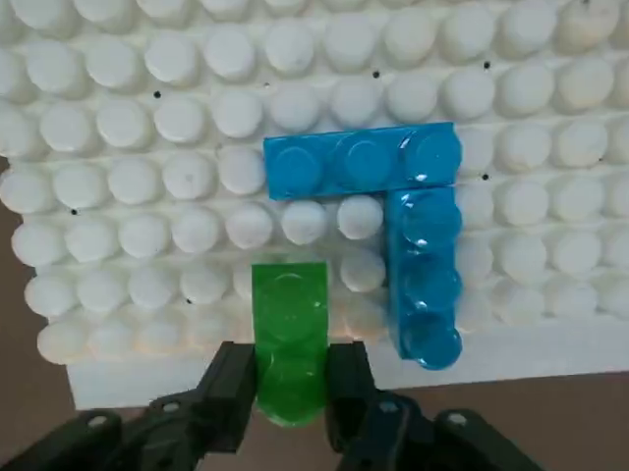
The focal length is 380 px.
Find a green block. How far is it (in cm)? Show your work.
Pixel: (288, 340)
Endpoints: (289, 263), (292, 425)
Size in pixels = sqrt((292 - 289)^2 + (425 - 263)^2) = 162 px
Actual size: about 5.6 cm
Depth = focal length * actual size / size in pixels = 380 * 5.6 / 162 = 13.1 cm
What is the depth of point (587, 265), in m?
0.222
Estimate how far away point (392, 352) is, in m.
0.257
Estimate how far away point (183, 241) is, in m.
0.219
